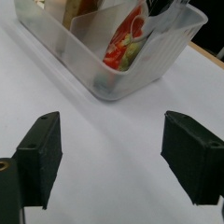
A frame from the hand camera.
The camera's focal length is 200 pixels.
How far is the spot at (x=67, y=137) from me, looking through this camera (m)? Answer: 0.193 meters
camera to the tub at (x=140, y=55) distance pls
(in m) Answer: 0.185 meters
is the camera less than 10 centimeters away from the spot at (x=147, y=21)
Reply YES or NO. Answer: NO
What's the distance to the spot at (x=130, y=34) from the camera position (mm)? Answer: 197 millimeters
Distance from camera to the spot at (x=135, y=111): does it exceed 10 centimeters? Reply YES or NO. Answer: YES
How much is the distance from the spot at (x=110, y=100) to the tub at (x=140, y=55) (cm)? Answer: 6.9 centimeters
